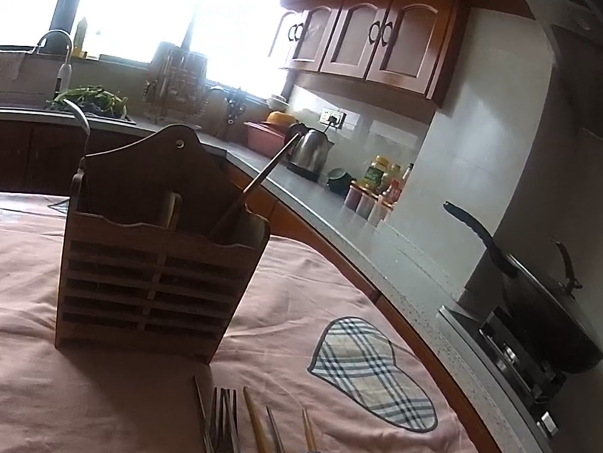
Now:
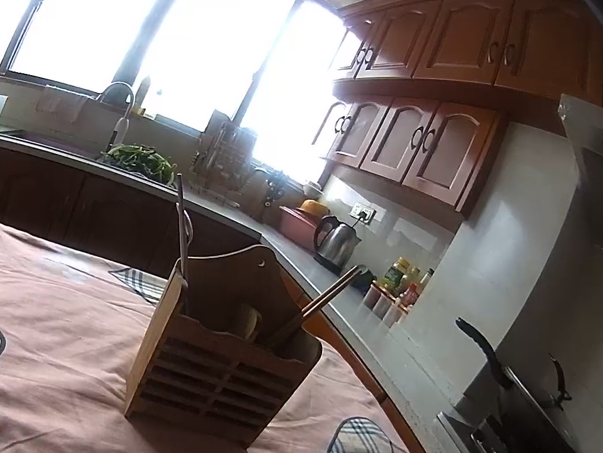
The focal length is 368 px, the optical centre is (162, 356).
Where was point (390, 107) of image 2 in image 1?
[341, 8]
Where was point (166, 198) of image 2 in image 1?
[120, 131]
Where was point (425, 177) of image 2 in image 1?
[389, 70]
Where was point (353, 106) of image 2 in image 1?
[303, 13]
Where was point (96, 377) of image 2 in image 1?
[21, 309]
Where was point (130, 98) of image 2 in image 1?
[69, 45]
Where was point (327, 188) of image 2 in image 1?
[292, 99]
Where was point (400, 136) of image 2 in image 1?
[357, 33]
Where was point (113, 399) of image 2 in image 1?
[40, 329]
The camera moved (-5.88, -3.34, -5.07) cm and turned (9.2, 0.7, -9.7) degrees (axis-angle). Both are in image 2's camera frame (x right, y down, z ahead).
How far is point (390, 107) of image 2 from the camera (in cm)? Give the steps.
Match in image 1: (341, 8)
Lens distortion: too large to triangulate
Depth by eye ≈ 105.4 cm
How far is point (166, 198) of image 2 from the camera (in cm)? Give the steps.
Match in image 1: (120, 131)
Lens distortion: too large to triangulate
Depth by eye ≈ 127.1 cm
